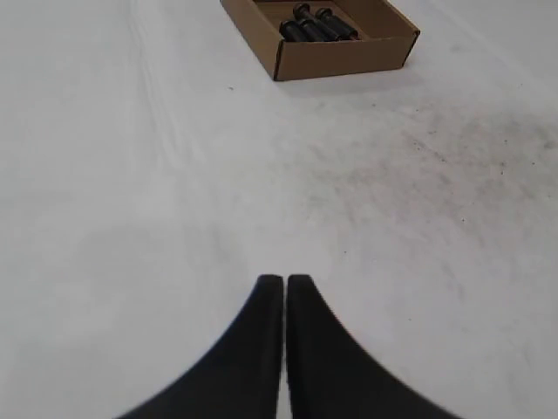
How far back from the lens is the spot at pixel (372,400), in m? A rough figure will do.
around 0.06 m
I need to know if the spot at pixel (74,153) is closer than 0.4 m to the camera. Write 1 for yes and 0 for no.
1
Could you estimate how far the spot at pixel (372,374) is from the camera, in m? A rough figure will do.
around 0.07 m
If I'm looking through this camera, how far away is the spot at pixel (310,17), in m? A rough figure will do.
around 0.46 m
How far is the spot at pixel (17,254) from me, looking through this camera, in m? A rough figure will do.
around 0.23 m
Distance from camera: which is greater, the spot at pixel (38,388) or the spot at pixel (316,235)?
the spot at pixel (316,235)
